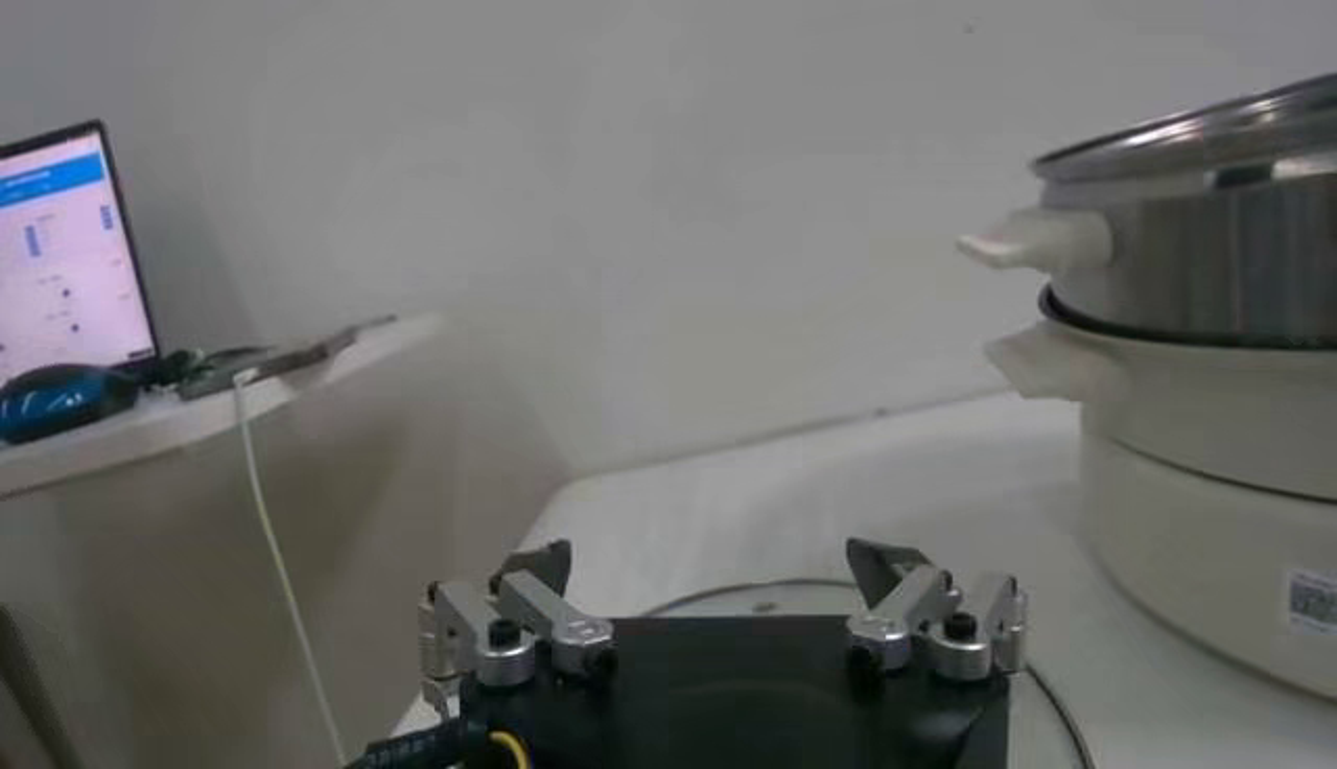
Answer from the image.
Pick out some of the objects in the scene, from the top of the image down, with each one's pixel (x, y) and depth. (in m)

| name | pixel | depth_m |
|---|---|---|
| stainless steel steamer pot | [1216, 224] | 0.235 |
| white electric cooker | [1189, 260] | 0.246 |
| laptop | [72, 291] | 0.647 |
| blue computer mouse | [59, 398] | 0.400 |

